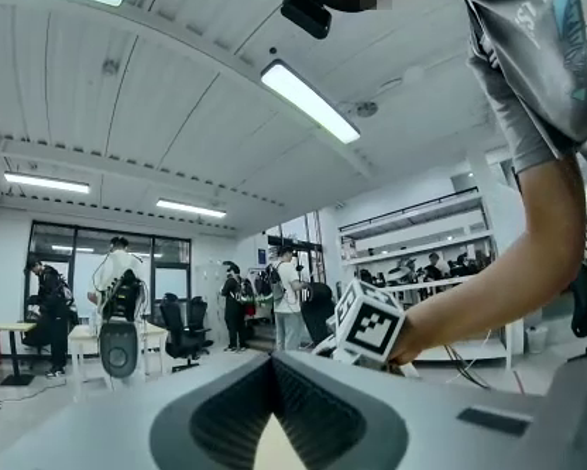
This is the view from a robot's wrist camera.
dist the spot at (115, 130) to the spot at (174, 304), in feet? Just the number.
7.5
Would you say the spot at (373, 165) lies more than 5 feet from where the camera is?
yes
Is it the spot at (115, 130) or the spot at (153, 219) that's closer to the camera?
spot at (115, 130)
What distance is the spot at (419, 103) from the camera at, in feet? Just the number.
7.0
Are the camera and the spot at (282, 57) separated by more than 7.8 feet?
no
So how far away from us is the spot at (280, 273) in this picture, in feet? Just the number.
8.9
how far away is the spot at (174, 304) from the camera in this shot
(Unit: feet) Just the number.
8.1
